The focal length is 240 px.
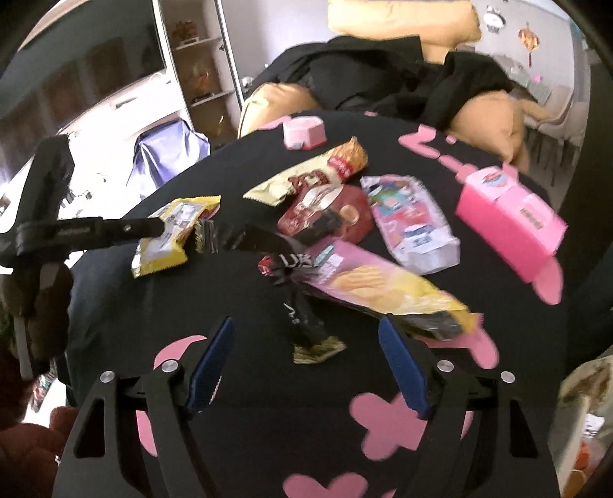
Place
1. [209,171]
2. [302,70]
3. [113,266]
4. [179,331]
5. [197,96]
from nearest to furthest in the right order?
[179,331]
[113,266]
[209,171]
[302,70]
[197,96]

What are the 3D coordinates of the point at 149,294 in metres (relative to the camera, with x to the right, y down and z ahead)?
(-0.141, 0.033, 0.178)

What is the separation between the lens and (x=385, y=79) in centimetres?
43.5

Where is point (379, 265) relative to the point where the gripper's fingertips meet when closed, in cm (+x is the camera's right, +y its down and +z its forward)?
(5.0, -3.2, 3.2)

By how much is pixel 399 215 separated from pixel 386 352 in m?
0.128

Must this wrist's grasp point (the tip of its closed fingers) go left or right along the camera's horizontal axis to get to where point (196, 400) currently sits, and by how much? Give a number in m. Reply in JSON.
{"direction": "left", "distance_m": 0.037}

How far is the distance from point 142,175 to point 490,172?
1746 millimetres

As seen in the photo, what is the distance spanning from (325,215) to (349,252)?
0.126 feet

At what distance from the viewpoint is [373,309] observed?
0.139 metres

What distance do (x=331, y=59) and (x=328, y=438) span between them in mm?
660

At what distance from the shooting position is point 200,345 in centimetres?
8.2

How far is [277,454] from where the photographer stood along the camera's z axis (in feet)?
0.321

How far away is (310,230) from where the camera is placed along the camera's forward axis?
0.592 feet

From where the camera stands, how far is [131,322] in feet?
0.522

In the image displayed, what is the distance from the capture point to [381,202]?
0.202 meters

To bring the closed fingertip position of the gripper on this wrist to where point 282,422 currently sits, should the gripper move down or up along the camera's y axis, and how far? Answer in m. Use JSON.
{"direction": "down", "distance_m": 0.057}

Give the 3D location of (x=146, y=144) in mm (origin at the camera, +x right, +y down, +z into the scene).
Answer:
(-1081, -770, 1193)

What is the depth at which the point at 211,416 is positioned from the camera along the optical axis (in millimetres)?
113

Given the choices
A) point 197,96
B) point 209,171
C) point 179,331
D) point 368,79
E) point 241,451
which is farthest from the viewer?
point 197,96

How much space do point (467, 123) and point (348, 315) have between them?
46.1 centimetres

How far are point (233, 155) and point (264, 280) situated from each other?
25.6 cm

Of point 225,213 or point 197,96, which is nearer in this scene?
point 225,213

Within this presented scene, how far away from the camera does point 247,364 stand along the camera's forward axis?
13.6cm

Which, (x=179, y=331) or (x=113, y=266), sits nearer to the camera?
(x=179, y=331)

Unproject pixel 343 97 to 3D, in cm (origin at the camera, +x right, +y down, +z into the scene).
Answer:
(8.5, -37.7, 46.1)

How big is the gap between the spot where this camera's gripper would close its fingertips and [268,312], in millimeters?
41

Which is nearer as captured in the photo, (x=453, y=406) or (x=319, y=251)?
(x=453, y=406)
